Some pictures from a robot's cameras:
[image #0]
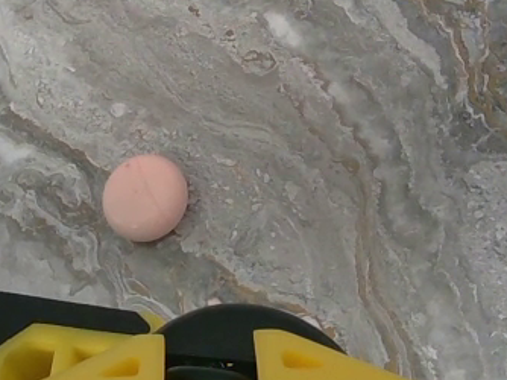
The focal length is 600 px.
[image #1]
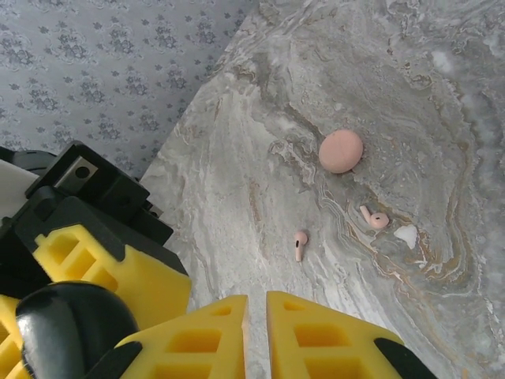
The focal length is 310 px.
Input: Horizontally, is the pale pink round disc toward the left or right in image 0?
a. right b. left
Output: b
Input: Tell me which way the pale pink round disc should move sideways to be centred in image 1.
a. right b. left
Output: b
